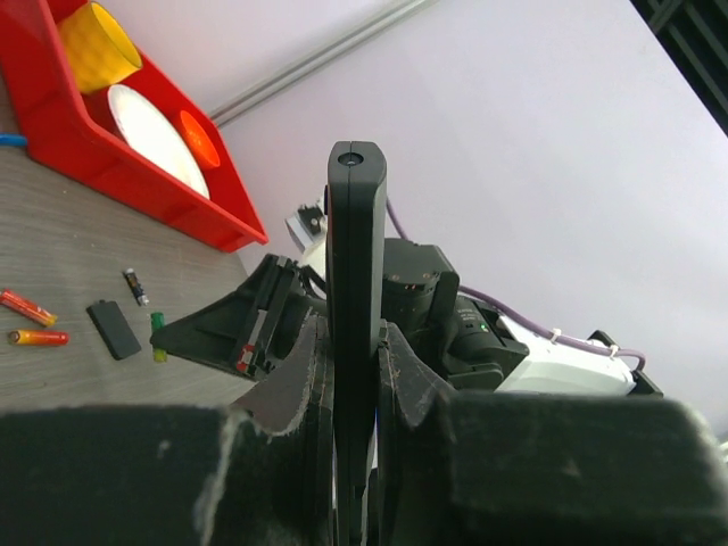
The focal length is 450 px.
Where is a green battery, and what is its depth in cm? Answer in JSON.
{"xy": [157, 355], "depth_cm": 35.8}
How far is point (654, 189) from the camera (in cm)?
82.8
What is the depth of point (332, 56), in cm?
92.2
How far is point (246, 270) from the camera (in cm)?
90.2
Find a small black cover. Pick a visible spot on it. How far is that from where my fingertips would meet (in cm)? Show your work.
Where the fingertips would meet: at (354, 330), depth ≈ 14.9 cm
Small black cover: at (107, 317), depth ≈ 41.5 cm
Ahead = object depth - fingertip depth = 41.5 - 14.9 = 26.6 cm
Right of the fingertips ≈ -23.8 cm
Down from the fingertips ≈ 2.2 cm
Distance = √(ahead² + right² + down²) = √(26.6² + (-23.8)² + 2.2²) = 35.8 cm
